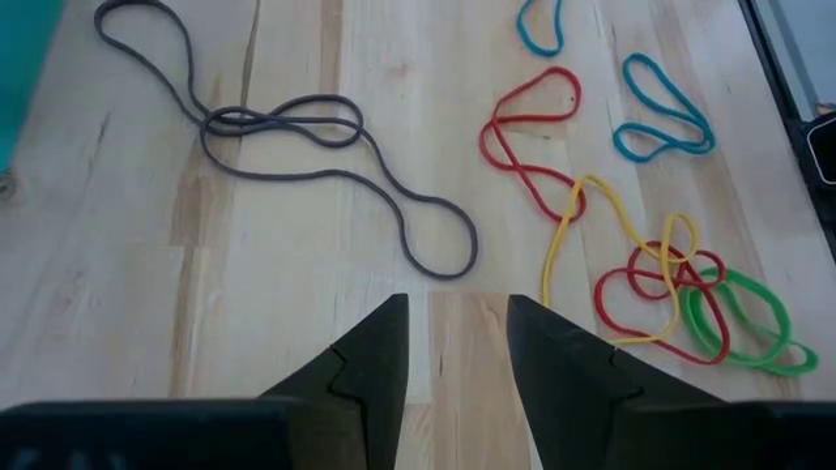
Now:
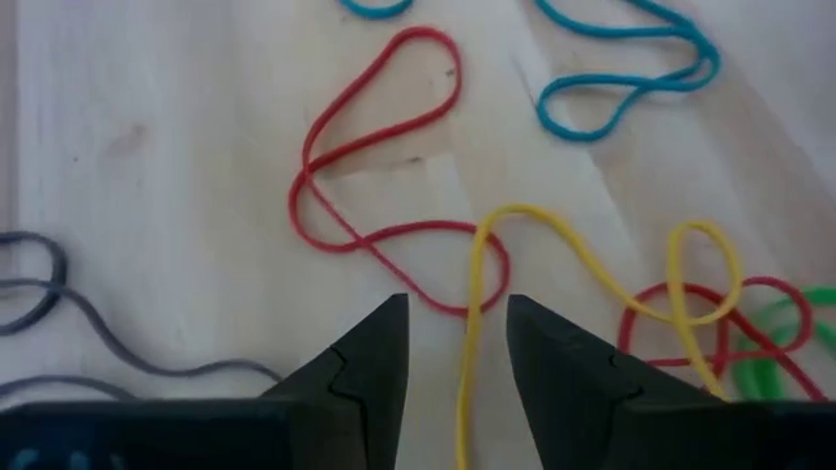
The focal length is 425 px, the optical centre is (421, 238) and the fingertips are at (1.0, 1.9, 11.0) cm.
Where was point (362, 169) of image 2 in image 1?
[519, 131]
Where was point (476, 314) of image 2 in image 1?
[565, 223]
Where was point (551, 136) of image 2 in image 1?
[618, 151]
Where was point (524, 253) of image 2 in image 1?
[592, 202]
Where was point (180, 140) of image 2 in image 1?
[427, 81]
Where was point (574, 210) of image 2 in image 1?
[621, 192]
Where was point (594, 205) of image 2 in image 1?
[631, 192]
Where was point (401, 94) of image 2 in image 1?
[545, 100]
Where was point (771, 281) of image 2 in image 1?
[709, 254]
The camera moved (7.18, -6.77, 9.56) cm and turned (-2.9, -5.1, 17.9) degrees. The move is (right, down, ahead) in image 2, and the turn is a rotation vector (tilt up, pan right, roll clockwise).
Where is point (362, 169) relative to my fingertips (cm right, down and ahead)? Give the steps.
In image 1: (519, 131)
Lens distortion: small
Without the rotation = (519, 131) rotated by (2.9, 5.1, -17.9) degrees = (518, 74)
Parallax in x = 518 - 362 = 156 px
Pixels from centre = 518 - 421 = 97 px
Depth = (focal length · move right - pixels from centre · move ahead) / parallax = (425 · 7.18 - 97 · 9.56) / 156 = (3051.5 - 927.32) / 156 = 2124.18 / 156 = 13.6 cm
Right of the camera = (x - centre x) · depth / focal length = (362 - 421) · 13.6 / 425 = -1.9 cm
Down from the camera = (y - centre y) · depth / focal length = (169 - 238) · 13.6 / 425 = -2.2 cm
From the fingertips = (right, down, depth) - fingertips = (-1.9, -2.2, 13.6) - (1.0, 1.9, 11.0) = (-2.9, -4.1, 2.6) cm
Between the fingers? no
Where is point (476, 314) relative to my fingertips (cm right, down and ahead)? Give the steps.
In image 1: (565, 223)
Lens distortion: small
Without the rotation = (565, 223) rotated by (2.9, 5.1, -17.9) degrees = (593, 149)
Parallax in y = 149 - 314 = -165 px
Pixels from centre = 149 - 238 = -89 px
Depth = (focal length · move down - pixels from centre · move ahead) / parallax = (425 · (-6.77) - (-89) · 9.56) / (-165) = (-2877.25 - (-850.84)) / (-165) = -2026.41 / (-165) = 12.3 cm
Right of the camera = (x - centre x) · depth / focal length = (476 - 421) · 12.3 / 425 = 1.6 cm
Down from the camera = (y - centre y) · depth / focal length = (314 - 238) · 12.3 / 425 = 2.2 cm
From the fingertips = (right, down, depth) - fingertips = (1.6, 2.2, 12.3) - (1.0, 1.9, 11.0) = (0.6, 0.3, 1.3) cm
Between the fingers? maybe
